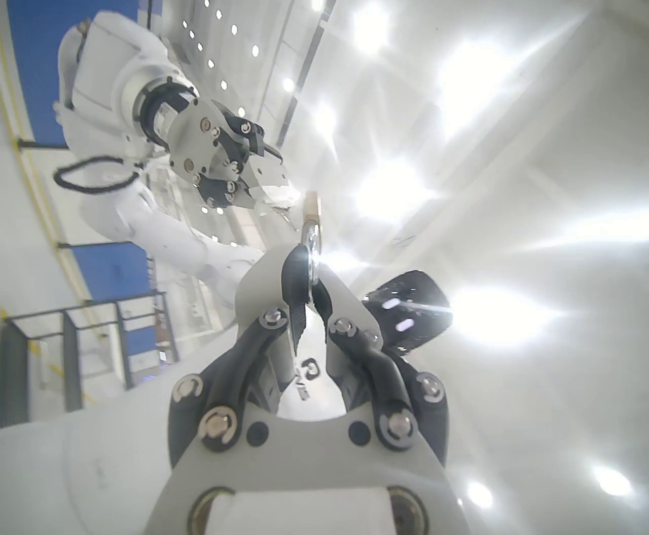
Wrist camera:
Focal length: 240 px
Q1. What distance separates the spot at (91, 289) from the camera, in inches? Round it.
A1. 152 inches

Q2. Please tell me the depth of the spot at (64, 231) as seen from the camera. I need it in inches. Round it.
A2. 114 inches

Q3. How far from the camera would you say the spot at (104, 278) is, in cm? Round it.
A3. 380 centimeters

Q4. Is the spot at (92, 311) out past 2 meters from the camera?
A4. yes

